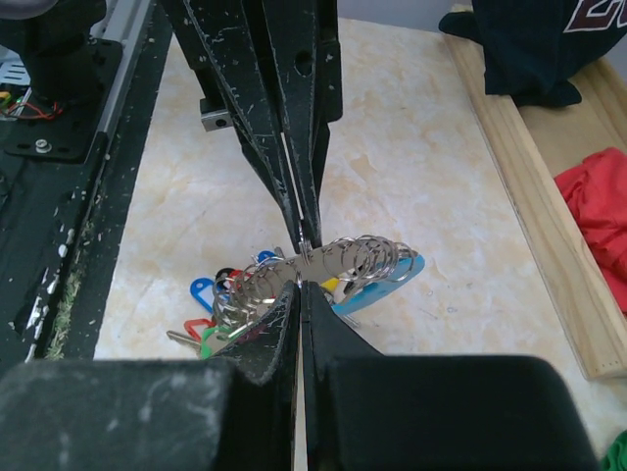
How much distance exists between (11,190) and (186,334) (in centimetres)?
21.3

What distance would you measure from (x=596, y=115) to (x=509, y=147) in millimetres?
242

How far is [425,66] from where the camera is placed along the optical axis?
59.0 cm

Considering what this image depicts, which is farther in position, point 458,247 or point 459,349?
point 458,247

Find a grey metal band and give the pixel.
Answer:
(338,259)

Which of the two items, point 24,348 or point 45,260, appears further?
point 45,260

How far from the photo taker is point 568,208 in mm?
396

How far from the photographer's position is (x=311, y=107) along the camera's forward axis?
16.0cm

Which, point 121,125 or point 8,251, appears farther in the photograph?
point 121,125

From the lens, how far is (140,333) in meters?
0.306

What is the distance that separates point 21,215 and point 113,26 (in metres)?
0.304

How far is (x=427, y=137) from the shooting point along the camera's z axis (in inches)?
19.64

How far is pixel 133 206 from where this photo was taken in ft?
1.202

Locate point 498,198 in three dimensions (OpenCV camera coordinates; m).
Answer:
(0.223, -0.048, 0.462)

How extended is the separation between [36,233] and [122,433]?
0.379 meters

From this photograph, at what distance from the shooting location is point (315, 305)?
0.116m

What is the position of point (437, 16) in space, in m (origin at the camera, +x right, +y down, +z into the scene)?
(0.218, -0.391, 0.669)

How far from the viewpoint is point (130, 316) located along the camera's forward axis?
1.023ft
